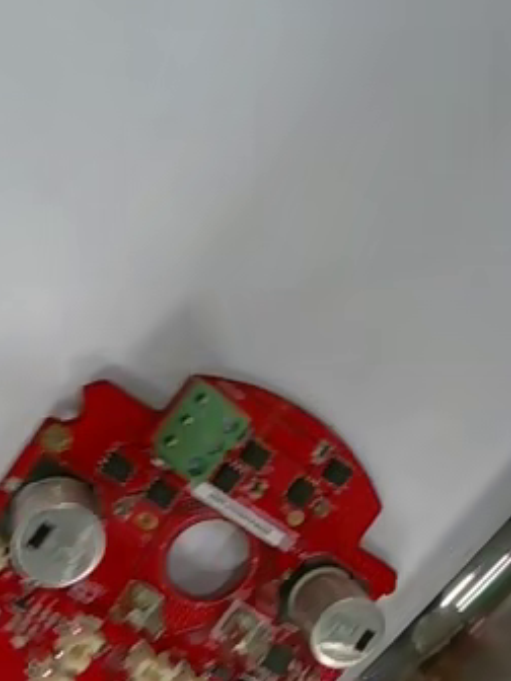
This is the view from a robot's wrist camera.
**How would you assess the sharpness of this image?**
The image is somewhat soft and blurry, with fine details difficult to discern.

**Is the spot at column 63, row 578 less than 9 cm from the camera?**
no

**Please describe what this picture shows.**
The picture shows part of a red circuit board with cylindrical silver components and a green connector, resting on a pale surface, with a shiny metallic object at the lower right edge.

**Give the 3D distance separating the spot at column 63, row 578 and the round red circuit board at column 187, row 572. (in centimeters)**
3.6

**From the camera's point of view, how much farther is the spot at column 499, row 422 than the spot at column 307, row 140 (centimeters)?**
2.9

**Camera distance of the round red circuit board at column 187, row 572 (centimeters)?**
16.7

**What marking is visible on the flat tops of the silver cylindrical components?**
A small black rectangular mark.

